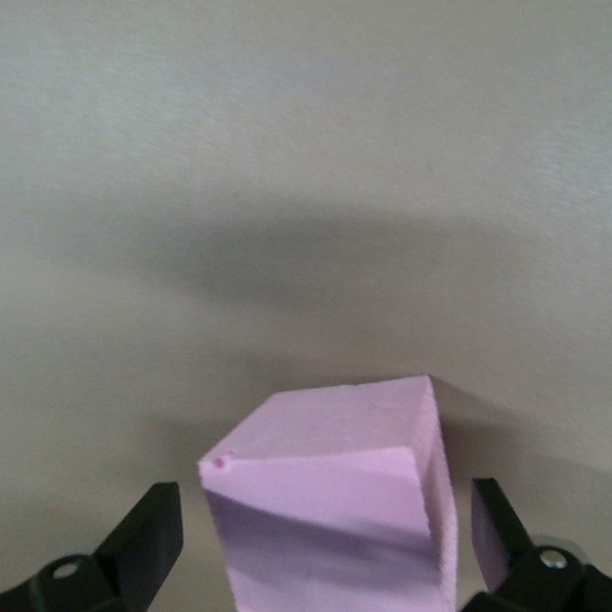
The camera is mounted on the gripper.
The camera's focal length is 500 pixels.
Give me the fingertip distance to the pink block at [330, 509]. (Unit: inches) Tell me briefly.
Distance from the claw tips to the pink block at [330, 509] is estimated at 1.5 inches.
